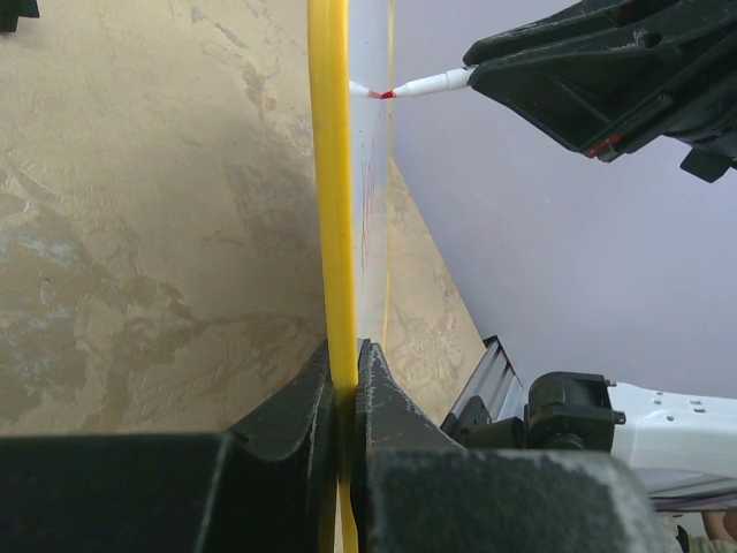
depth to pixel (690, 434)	35.1 cm
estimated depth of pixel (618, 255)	63.2 cm
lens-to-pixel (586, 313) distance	66.7 cm
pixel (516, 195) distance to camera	66.9 cm
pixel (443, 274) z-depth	66.0 cm
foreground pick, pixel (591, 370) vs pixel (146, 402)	pixel (146, 402)
